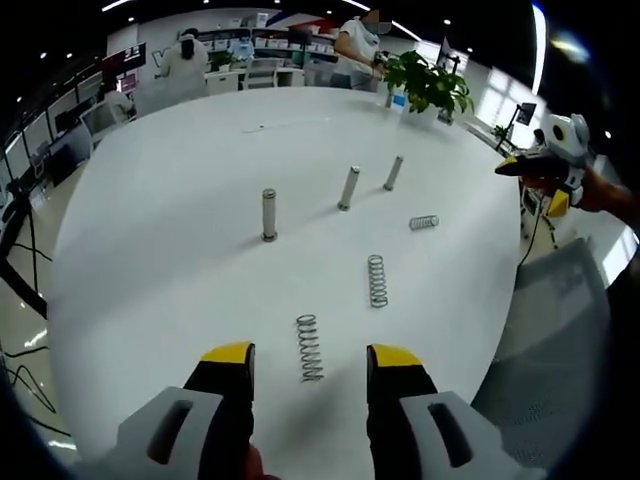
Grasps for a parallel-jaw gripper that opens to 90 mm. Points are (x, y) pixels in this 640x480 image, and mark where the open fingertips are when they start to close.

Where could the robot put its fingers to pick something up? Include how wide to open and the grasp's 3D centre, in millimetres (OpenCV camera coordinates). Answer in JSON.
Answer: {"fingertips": [[419, 213], [436, 232]], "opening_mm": 39, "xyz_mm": [160, -38, 268]}

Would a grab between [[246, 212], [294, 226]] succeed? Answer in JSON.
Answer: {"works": true}

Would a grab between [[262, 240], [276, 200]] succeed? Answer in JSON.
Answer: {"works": true}

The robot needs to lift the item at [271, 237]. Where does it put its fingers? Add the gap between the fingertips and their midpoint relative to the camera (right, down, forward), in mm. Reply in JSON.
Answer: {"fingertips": [[244, 216], [295, 221]], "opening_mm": 49, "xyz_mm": [-43, -30, 194]}

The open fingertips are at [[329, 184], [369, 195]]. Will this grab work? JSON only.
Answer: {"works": true}

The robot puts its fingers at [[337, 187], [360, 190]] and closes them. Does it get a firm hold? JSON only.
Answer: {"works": true}

